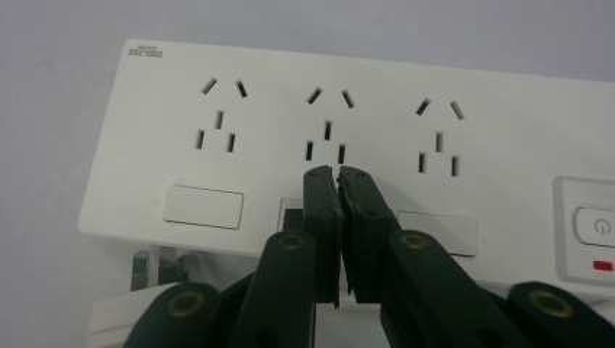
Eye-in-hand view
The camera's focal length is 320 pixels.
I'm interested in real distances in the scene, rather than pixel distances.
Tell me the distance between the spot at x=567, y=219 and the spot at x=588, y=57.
0.096 meters.
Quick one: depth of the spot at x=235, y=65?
0.133 meters.
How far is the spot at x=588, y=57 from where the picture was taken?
0.156 meters.
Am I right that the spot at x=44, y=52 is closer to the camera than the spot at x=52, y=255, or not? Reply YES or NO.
NO.
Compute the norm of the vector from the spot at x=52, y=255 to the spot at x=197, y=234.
0.080 meters.
